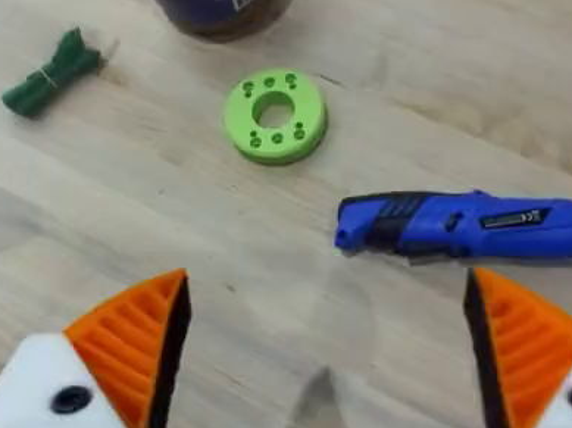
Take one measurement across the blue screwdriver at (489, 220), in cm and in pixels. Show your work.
Real size ≈ 4.5 cm
Opposite edges: (489, 256), (490, 196)
Size in pixels = √((490 - 489)² + (256 - 196)²) = 60 px
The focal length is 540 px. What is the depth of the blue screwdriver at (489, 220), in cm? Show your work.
Depth = focal length × real size / size in pixels = 540 × 4.5 / 60 = 40.5 cm
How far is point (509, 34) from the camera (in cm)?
48.7
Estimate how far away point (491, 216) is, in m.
0.39
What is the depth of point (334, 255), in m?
0.44
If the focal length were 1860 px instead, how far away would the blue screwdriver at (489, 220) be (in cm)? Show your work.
Depth = focal length × real size / size in pixels = 1860 × 4.5 / 60 = 139.5 cm
